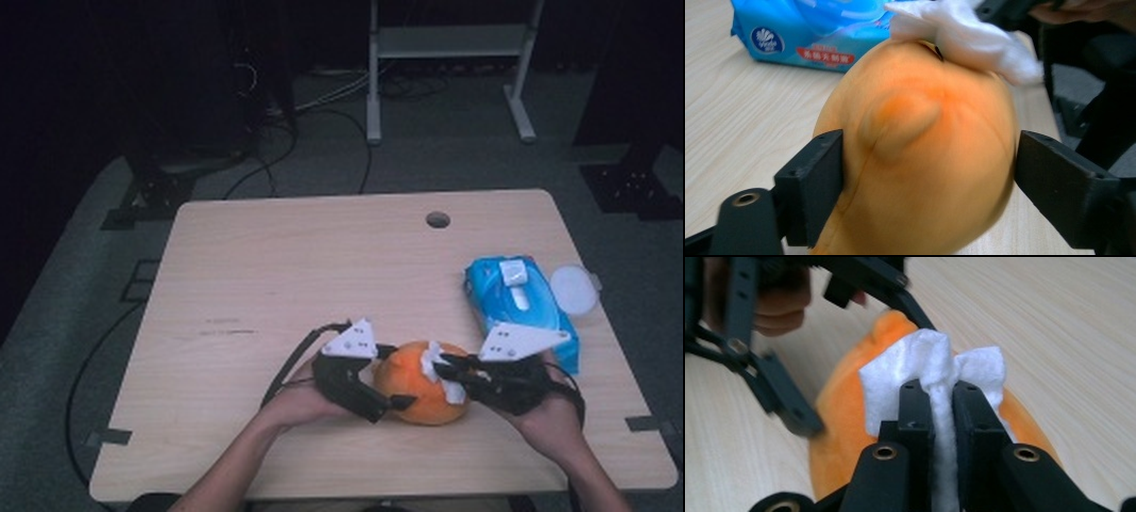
The distance between the lens and the white wipe located at (929, 372) is 0.099 meters.
The distance from the camera to pixel (703, 390) is 0.250 meters.
Of pixel (768, 425) and pixel (803, 361), the lower depth value goes to pixel (768, 425).
The depth of pixel (690, 425) is 0.228 meters.
When pixel (791, 473) and pixel (763, 384) are compared by camera distance, the farther is pixel (791, 473).
